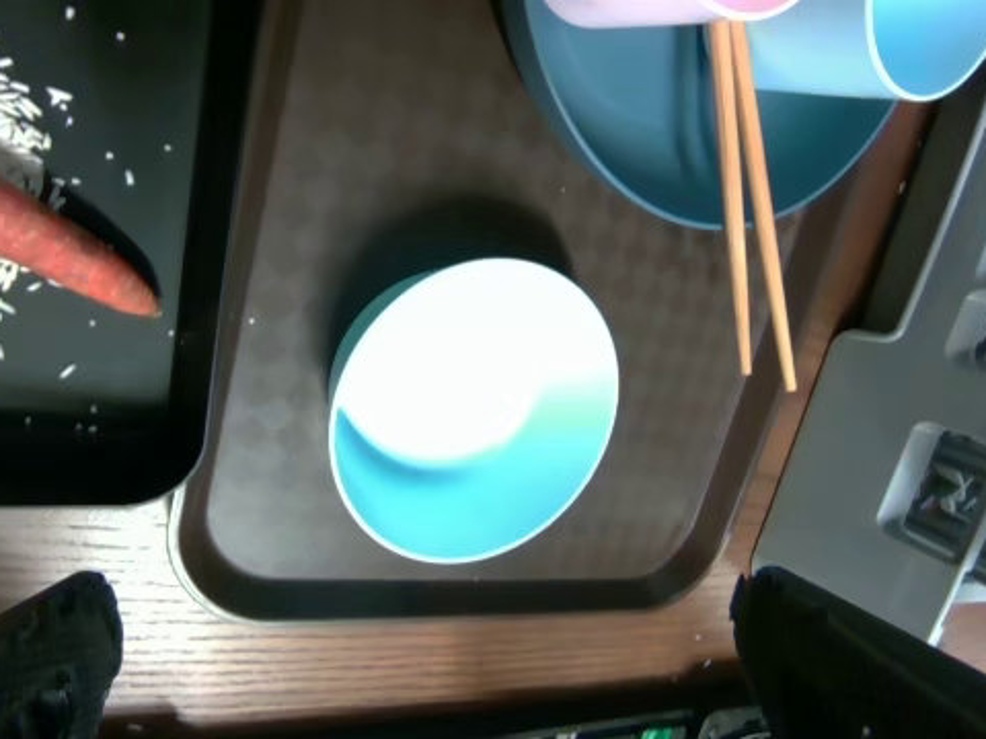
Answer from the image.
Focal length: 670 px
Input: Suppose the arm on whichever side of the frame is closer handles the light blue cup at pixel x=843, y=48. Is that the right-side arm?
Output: Yes
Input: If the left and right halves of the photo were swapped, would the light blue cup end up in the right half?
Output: No
